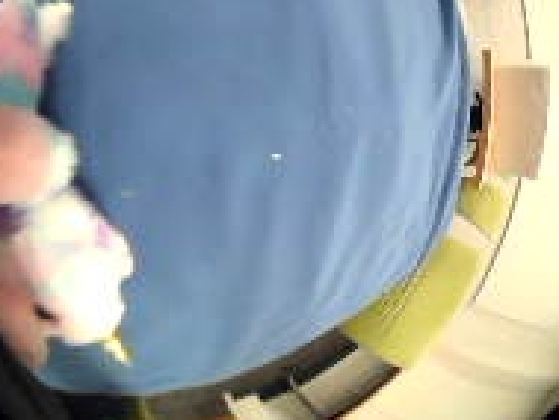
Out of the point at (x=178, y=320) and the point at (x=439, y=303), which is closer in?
the point at (x=178, y=320)
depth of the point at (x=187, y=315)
14.1 cm
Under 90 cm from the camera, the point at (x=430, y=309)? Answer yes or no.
yes
